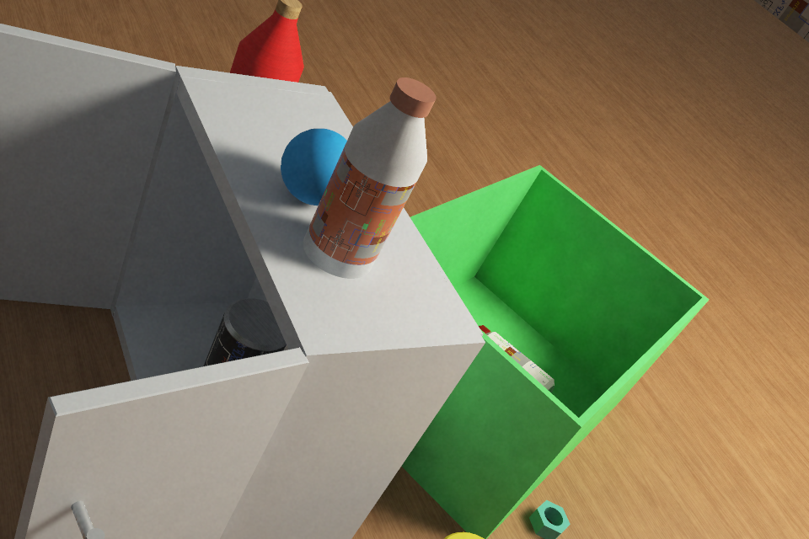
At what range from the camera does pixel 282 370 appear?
0.554 m

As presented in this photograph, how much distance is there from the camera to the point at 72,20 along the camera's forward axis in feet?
4.568

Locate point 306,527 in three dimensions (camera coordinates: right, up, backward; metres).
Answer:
(-0.091, -0.239, -0.766)

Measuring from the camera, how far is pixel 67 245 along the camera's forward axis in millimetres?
879

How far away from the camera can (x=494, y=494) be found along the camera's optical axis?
0.894 m

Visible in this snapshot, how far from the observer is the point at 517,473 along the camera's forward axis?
866 millimetres

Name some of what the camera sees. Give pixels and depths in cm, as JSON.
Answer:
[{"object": "ball", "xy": [311, 162], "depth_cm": 65.7}, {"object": "nut", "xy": [553, 516], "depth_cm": 99.5}]

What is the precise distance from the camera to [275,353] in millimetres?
558

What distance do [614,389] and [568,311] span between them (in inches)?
14.43

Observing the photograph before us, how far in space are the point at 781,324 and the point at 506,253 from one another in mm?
708

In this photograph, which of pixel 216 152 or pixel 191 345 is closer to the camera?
pixel 216 152

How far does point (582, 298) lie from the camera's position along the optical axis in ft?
3.966

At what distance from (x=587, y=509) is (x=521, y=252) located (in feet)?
1.292

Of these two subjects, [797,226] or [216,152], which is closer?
[216,152]

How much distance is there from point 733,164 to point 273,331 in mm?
1728

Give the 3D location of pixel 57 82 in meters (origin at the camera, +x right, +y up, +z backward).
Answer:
(-0.315, 0.169, -0.749)

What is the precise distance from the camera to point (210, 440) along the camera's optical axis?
56.9cm

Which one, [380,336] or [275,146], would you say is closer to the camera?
[380,336]
